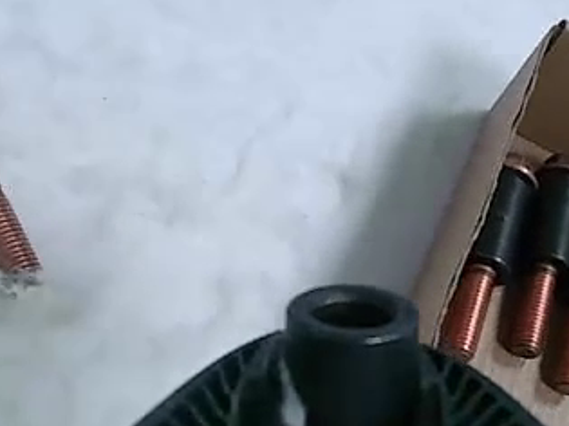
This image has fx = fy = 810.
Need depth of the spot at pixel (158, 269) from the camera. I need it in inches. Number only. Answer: 9.5
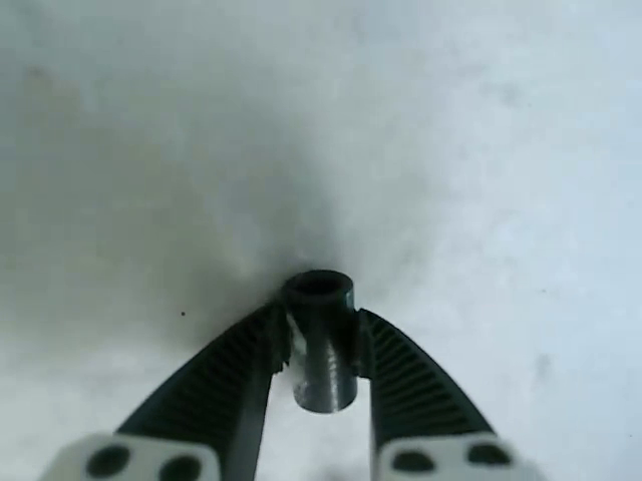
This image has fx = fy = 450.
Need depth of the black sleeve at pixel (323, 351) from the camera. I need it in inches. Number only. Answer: 4.9
